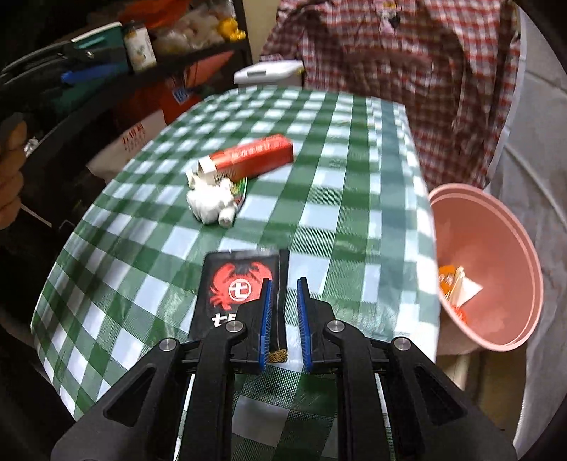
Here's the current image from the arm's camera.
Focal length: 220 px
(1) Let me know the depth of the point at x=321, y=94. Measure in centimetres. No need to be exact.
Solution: 41 centimeters.
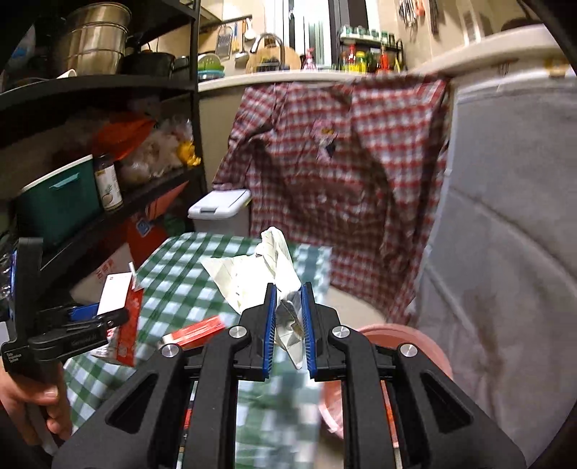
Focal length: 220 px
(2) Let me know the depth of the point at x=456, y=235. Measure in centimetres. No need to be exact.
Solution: 35 centimeters.
